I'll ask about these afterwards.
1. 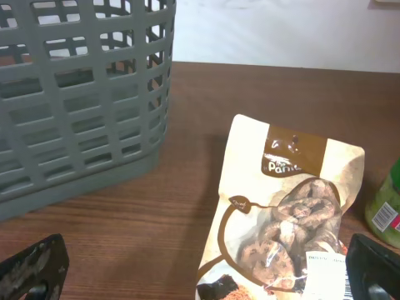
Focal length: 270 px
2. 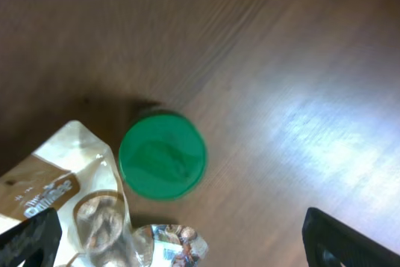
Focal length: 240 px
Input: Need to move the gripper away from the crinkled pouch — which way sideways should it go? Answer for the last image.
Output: Right
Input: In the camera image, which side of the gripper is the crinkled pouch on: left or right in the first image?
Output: Right
